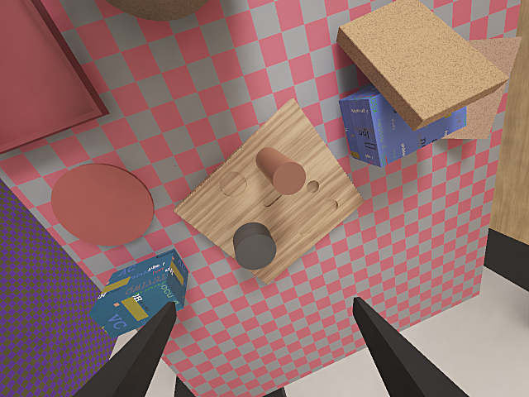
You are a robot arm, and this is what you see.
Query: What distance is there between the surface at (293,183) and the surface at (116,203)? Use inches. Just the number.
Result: 7
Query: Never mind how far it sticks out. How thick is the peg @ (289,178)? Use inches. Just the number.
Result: 1
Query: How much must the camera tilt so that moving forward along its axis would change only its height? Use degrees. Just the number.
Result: 25
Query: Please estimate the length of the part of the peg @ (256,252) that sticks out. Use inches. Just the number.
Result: 1
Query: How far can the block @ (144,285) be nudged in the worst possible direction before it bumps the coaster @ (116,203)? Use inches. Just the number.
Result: 1
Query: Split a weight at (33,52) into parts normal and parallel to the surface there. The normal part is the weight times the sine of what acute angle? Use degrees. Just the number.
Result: 90
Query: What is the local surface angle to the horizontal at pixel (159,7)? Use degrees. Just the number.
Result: 87
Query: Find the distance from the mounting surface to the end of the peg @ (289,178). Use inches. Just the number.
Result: 3
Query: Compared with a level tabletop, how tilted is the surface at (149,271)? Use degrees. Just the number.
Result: 90
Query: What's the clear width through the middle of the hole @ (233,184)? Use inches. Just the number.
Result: 1
